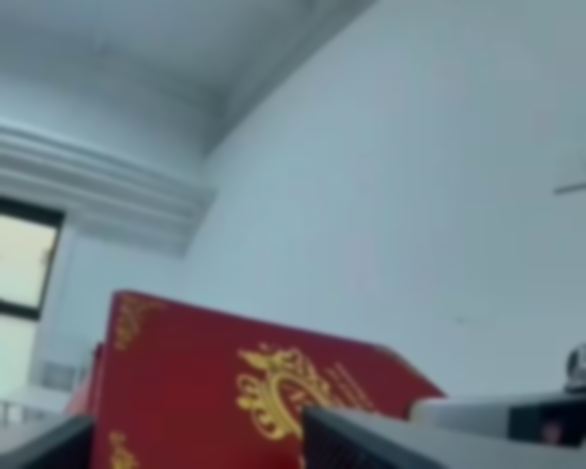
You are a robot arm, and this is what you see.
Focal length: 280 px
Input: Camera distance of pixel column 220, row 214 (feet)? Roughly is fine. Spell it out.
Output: Six feet.
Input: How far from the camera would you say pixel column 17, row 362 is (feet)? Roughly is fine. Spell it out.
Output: Four feet.
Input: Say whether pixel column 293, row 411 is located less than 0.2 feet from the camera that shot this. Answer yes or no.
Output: No.
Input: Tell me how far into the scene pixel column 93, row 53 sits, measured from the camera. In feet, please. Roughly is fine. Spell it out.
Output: Six feet.
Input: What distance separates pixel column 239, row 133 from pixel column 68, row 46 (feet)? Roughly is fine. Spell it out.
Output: Six feet.
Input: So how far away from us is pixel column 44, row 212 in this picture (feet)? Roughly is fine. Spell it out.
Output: Six feet.
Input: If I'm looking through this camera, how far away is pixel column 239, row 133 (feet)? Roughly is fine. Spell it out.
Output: Seven feet.
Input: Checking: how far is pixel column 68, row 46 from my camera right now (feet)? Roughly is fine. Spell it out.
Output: Six feet.
